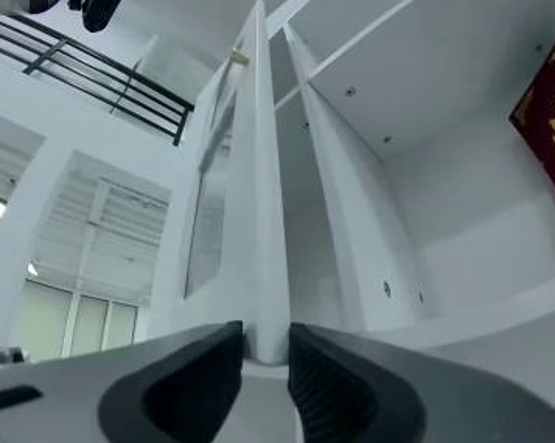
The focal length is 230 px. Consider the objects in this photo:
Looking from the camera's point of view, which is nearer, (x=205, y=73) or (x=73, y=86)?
(x=73, y=86)

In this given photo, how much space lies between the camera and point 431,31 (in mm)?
224

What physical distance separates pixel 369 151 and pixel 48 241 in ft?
12.64

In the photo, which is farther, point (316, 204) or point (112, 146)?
point (112, 146)

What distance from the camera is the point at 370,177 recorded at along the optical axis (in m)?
0.32

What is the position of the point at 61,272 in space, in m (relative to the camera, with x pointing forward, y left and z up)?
(3.413, 4.058, -1.035)

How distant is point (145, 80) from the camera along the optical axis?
2.17 metres

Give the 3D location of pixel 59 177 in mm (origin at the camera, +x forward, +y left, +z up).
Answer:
(1149, 1397, 265)

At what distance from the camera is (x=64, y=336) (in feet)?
12.86

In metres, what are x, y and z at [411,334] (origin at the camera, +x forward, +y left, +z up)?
(0.127, -0.081, -0.069)

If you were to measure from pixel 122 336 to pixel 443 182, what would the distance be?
293.23 inches

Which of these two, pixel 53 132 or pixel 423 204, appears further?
pixel 53 132

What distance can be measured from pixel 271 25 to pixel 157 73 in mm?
2865

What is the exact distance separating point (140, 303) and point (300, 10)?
6.99 meters

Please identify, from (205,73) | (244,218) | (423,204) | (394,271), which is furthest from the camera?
(205,73)

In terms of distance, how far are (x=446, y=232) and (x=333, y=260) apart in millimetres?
211

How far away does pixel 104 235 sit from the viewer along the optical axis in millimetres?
2631

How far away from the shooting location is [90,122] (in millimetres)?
1399

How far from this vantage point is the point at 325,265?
18.50 inches

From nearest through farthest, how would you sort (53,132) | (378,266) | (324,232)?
(378,266) → (324,232) → (53,132)

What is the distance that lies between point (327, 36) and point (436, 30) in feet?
1.12

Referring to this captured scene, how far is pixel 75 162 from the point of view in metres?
1.35

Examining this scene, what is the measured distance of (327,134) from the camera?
25.0cm
